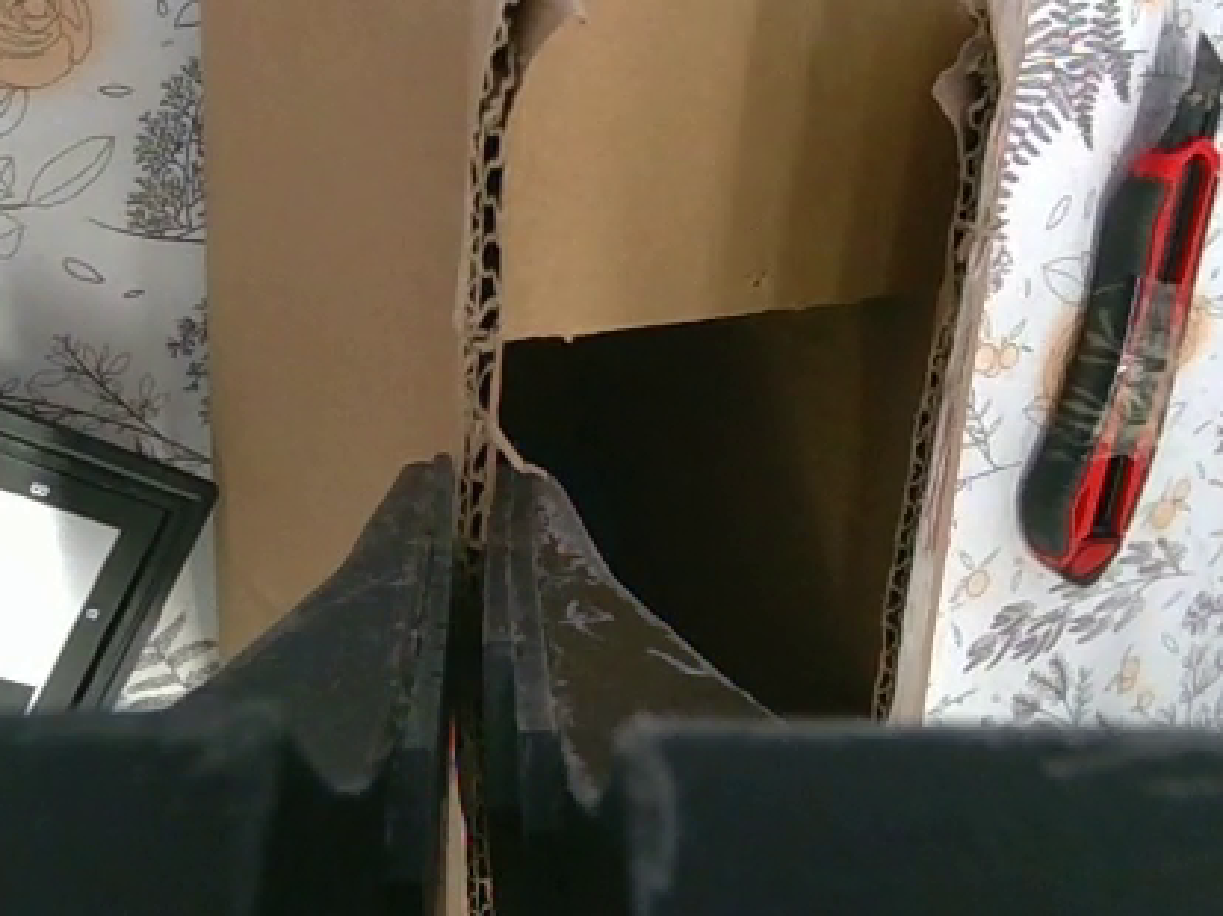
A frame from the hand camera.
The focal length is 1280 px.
[request] Would turning the camera to the left make the red-and-black cutter drift toward the edge of the frame?
[reply] yes
[request] Is the red-and-black cutter more or less of a hazard to an arm working on the left side of the view than to one on the right?
[reply] less
